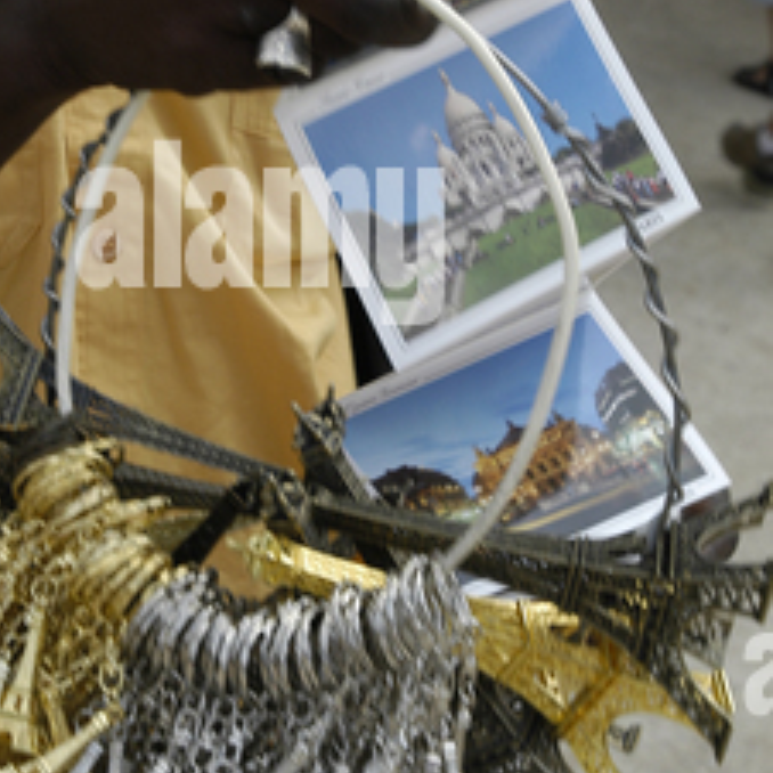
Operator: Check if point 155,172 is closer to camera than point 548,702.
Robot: No
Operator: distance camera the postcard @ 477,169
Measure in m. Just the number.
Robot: 0.844
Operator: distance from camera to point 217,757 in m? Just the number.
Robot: 0.698
